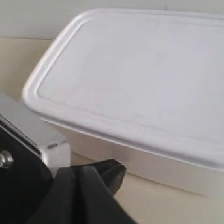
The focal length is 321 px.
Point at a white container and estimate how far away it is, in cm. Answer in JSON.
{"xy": [156, 87], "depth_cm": 24.9}
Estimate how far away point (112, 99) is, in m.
0.254
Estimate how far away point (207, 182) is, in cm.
22.6
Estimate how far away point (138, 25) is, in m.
0.300
